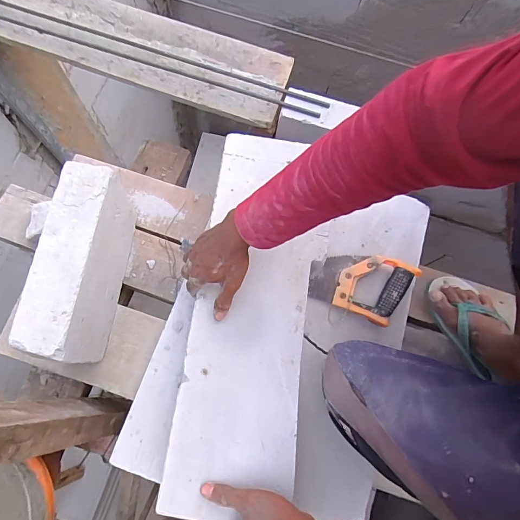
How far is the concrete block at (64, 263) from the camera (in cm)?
60.3
